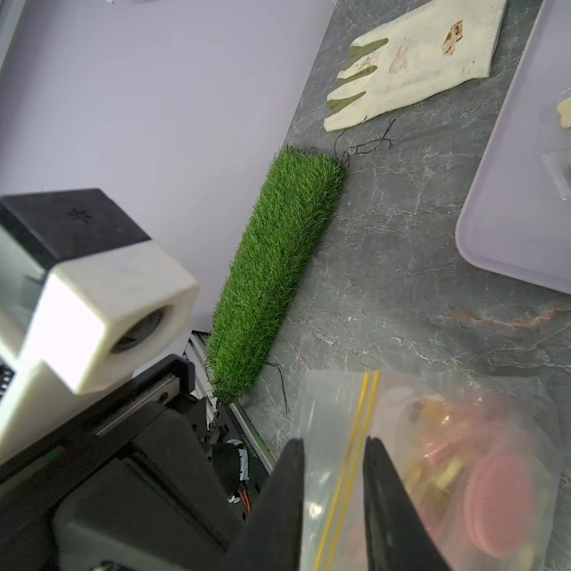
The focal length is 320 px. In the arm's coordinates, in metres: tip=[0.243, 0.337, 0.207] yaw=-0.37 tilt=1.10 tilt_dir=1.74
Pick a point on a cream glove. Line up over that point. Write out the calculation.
Cream glove: at (424, 52)
Spot straight below the gripper: (530, 441)
Gap right in the picture ≈ -0.023 m
Gap up in the picture ≈ 0.392 m
Picture right, in the arm's axes = (cos(yaw), sin(yaw)) = (cos(-0.37), sin(-0.37)) = (0.932, -0.362)
Picture up, in the arm's axes = (-sin(yaw), cos(yaw)) = (0.362, 0.932)
Move = gap right * picture right + gap up * picture up = -0.023 * (0.932, -0.362) + 0.392 * (0.362, 0.932) = (0.120, 0.374) m
Goal = tip + move = (0.243, 0.337) + (0.120, 0.374) = (0.363, 0.711) m
Distance to move = sqrt(0.120^2 + 0.374^2) = 0.393 m
Already lined up (within 0.02 m)? 0.393 >= 0.02, so no
